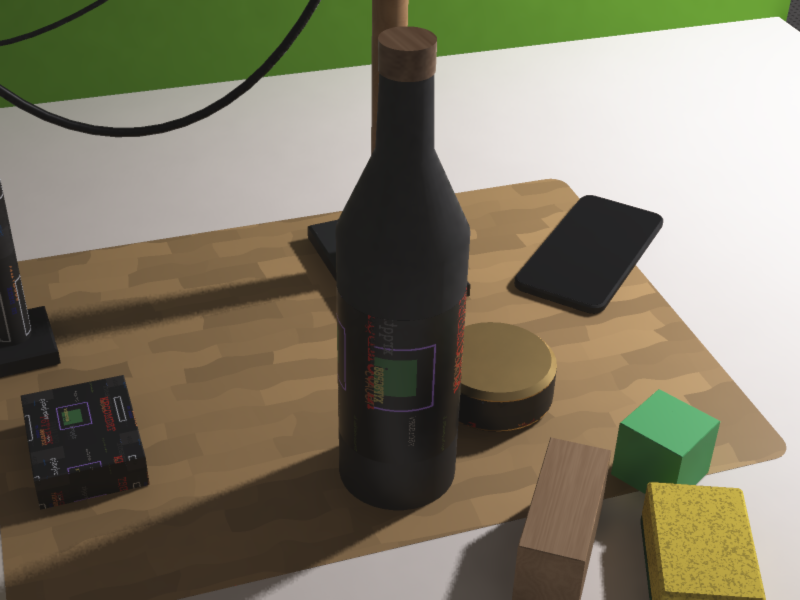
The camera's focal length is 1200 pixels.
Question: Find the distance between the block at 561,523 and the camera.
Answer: 681 mm.

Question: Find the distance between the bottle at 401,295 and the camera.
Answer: 658 mm.

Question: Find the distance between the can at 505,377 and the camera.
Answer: 810 mm.

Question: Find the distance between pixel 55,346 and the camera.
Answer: 860 mm.

